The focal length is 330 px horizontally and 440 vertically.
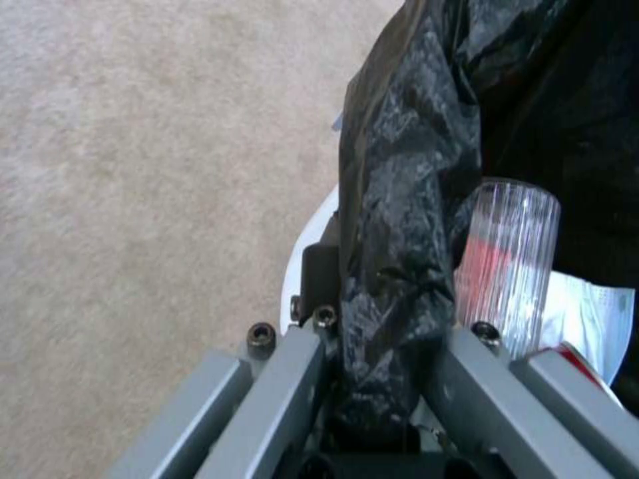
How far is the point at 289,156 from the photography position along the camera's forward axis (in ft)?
1.816

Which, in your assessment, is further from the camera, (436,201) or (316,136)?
(316,136)

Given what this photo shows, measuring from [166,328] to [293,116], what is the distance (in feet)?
1.087

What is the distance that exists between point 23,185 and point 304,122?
40.3 centimetres

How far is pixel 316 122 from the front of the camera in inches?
23.17

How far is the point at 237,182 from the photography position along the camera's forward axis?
51.5 centimetres

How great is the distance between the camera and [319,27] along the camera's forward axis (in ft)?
2.011

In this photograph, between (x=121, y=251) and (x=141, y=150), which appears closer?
(x=121, y=251)

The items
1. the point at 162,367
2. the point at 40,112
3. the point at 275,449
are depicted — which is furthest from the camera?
the point at 40,112

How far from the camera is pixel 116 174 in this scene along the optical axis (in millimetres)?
458

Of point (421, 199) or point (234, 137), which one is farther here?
point (234, 137)

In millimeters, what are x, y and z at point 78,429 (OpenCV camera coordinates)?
(-263, 156, 351)

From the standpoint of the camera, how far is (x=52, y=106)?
458 mm

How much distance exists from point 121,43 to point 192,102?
0.124 m

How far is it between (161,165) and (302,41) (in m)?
0.301

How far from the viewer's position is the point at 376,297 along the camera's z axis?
90 mm

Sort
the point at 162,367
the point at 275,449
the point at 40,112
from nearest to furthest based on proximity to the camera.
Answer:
the point at 275,449
the point at 162,367
the point at 40,112

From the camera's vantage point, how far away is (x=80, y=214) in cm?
42.4

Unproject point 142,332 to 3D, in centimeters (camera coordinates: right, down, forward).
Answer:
(-22.0, 8.7, 40.3)

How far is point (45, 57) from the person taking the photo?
0.477 meters

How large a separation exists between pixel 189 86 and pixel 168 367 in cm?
33.1

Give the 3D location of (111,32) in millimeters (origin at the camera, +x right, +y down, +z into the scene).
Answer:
(-324, -242, 503)

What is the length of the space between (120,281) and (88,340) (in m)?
0.062
